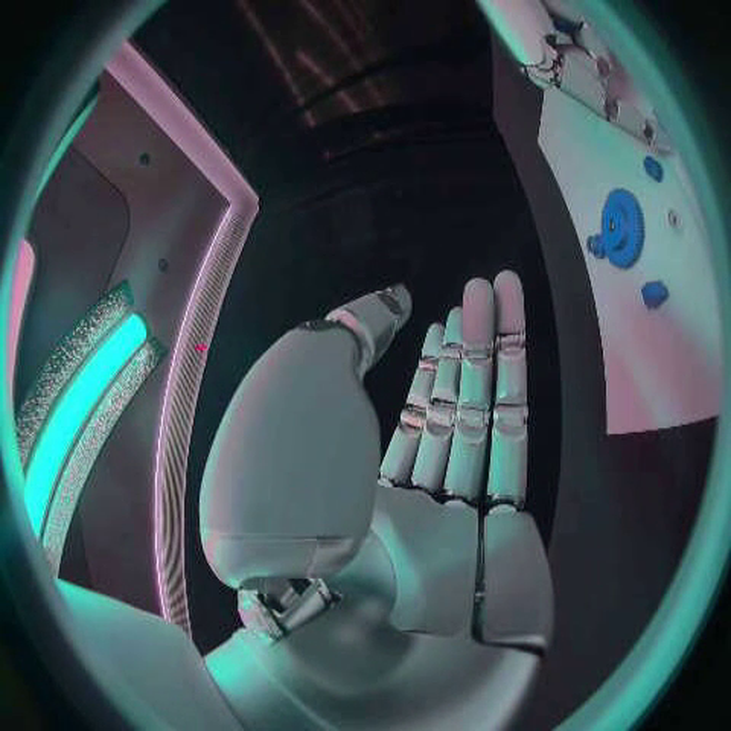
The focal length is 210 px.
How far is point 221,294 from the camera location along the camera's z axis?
1.07 meters

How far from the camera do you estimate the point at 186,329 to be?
3.037 feet

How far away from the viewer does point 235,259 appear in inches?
44.37

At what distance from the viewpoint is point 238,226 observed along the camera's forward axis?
3.731 feet

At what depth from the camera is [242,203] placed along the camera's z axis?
3.787ft

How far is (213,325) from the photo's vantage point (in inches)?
40.69

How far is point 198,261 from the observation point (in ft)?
3.23
